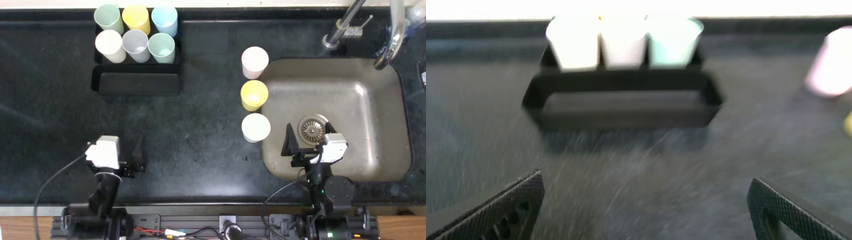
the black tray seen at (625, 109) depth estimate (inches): 11.1
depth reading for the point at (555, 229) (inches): 8.2
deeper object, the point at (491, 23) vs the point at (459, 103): point at (491, 23)
